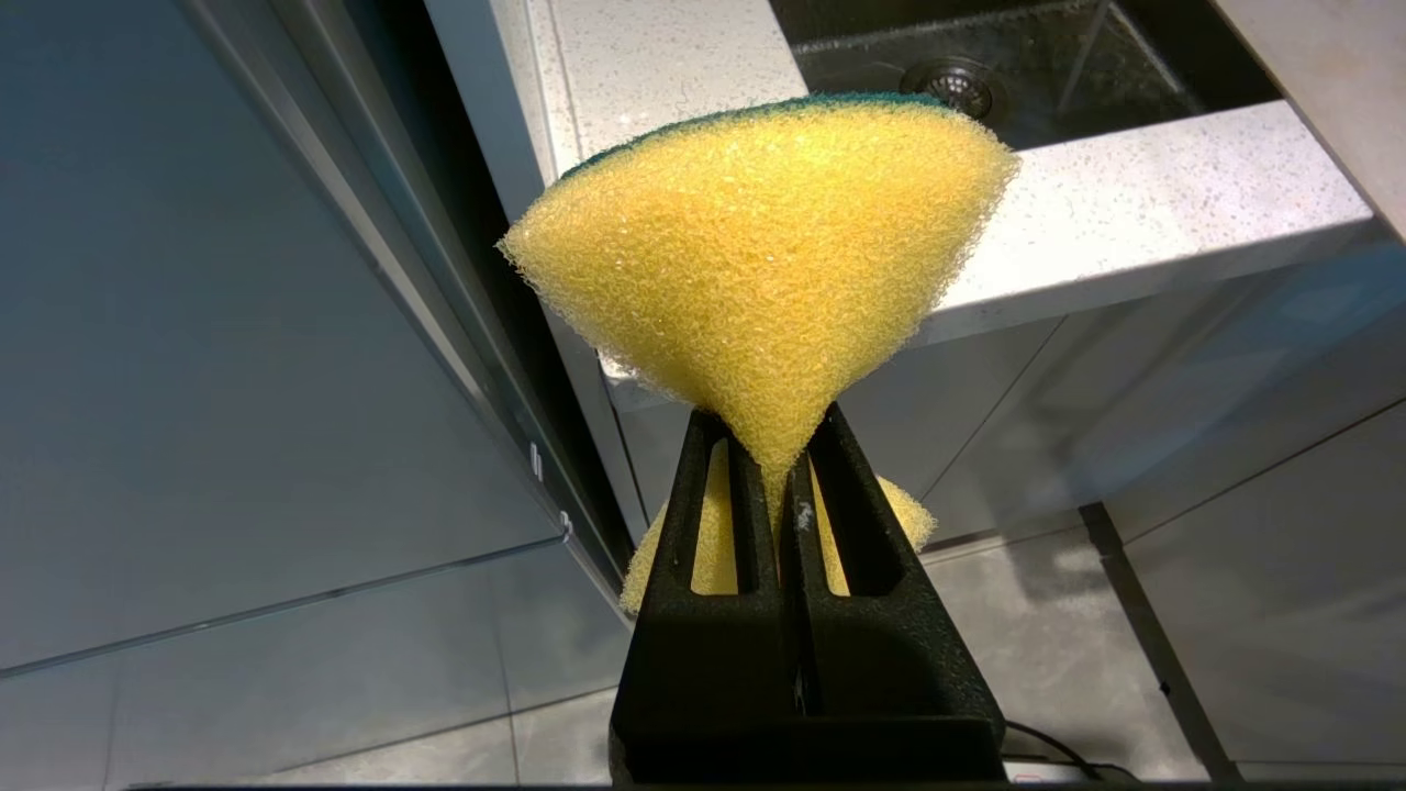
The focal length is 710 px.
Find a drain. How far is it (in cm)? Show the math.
Pixel: (953, 80)
Edges: (913, 66), (1003, 101)
Apparent size = √((1003 − 913)² + (101 − 66)²) = 97 px
Physical size ≈ 10.8 cm
Distance = focal length × physical size ÷ apparent size = 710 × 10.8 ÷ 97 = 79.1 cm
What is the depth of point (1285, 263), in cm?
43.3
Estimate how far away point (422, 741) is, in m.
1.037
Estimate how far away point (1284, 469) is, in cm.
71.1
